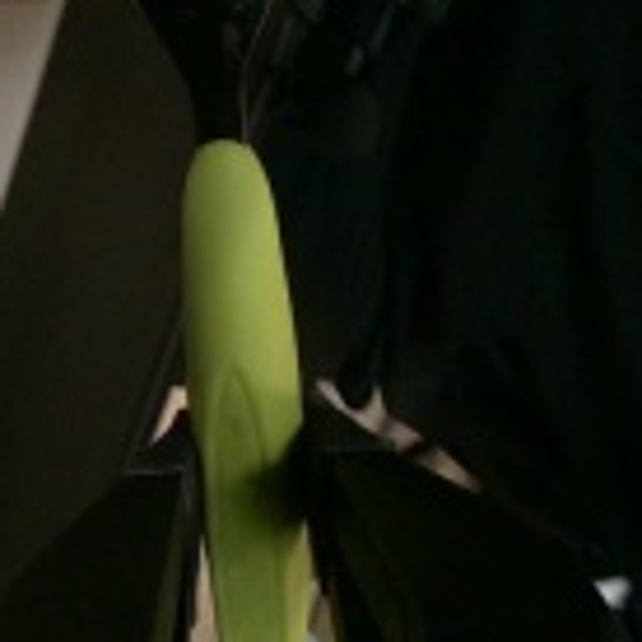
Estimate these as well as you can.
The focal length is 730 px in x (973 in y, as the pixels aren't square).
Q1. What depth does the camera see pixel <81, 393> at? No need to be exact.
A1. Roughly 26 cm from the viewpoint.

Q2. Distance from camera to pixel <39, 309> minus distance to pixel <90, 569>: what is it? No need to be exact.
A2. Estimated 15 cm.

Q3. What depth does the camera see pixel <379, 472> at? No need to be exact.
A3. 11 cm.

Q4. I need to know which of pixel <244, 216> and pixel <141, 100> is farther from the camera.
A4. That would be pixel <141, 100>.

